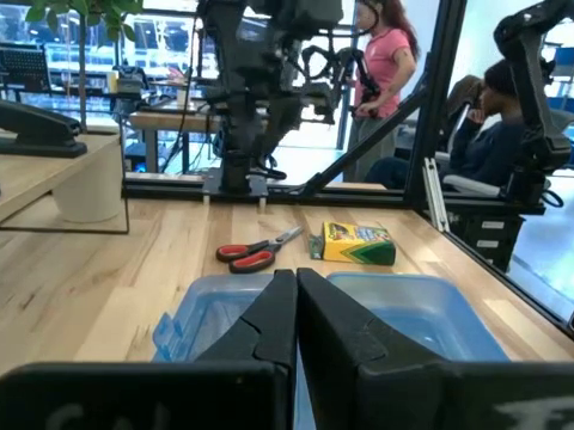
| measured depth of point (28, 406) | 3.5 centimeters. |
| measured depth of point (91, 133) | 53.4 centimeters. |
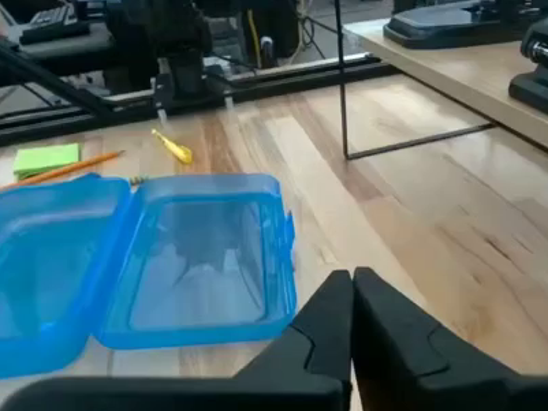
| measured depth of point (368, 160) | 50.9 centimeters. |
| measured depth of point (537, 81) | 20.9 centimeters. |
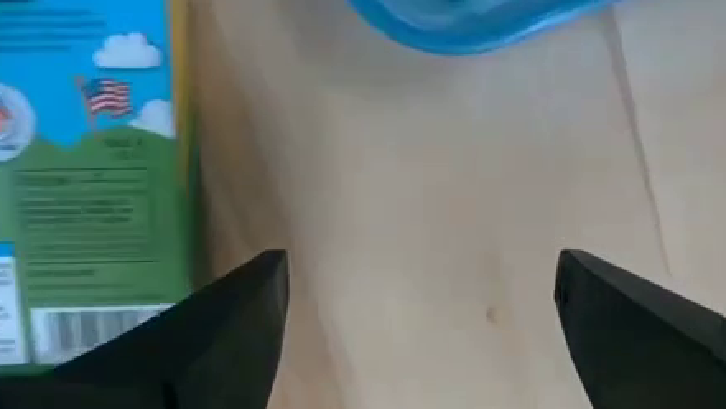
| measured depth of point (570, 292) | 10.0 centimeters. |
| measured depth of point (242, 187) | 13.8 centimeters. |
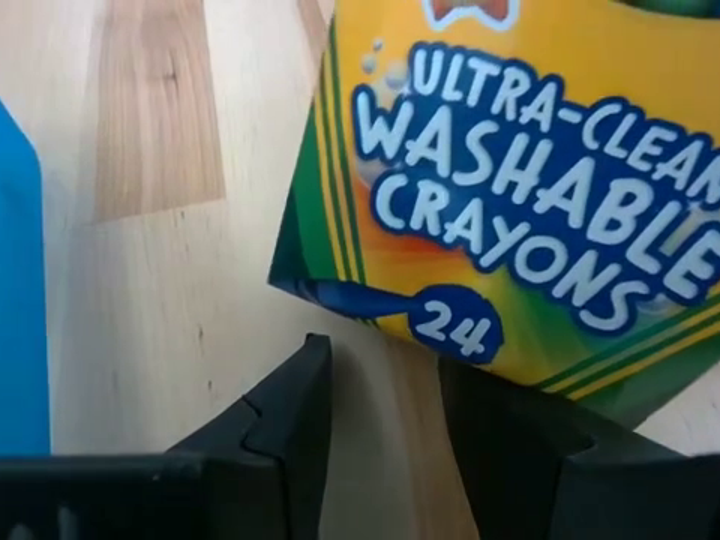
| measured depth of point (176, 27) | 17.4 centimeters. |
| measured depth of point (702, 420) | 10.4 centimeters. |
